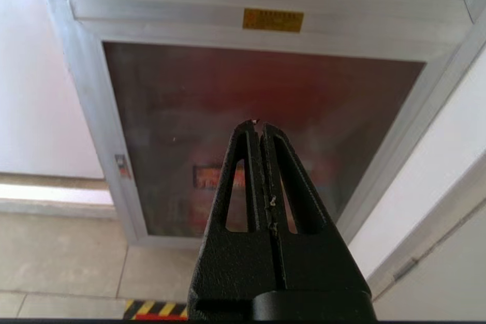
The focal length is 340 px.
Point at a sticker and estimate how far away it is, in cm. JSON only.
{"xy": [260, 18], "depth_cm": 52.2}
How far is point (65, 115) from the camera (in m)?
0.953
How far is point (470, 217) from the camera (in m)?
0.579
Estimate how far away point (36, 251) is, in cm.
116.3
